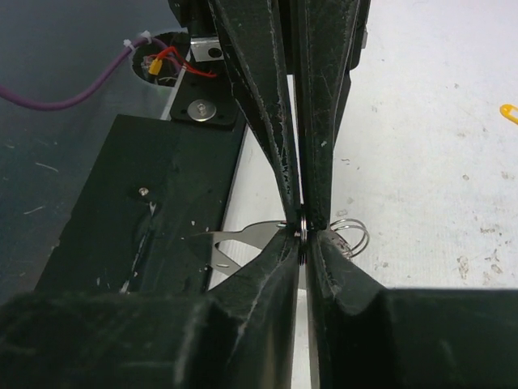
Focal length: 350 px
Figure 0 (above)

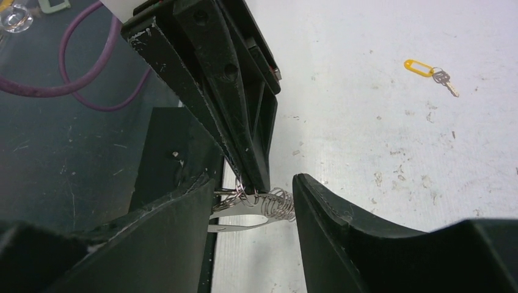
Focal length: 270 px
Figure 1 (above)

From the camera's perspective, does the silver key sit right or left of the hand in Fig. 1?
right
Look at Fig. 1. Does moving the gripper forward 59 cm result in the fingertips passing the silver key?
yes
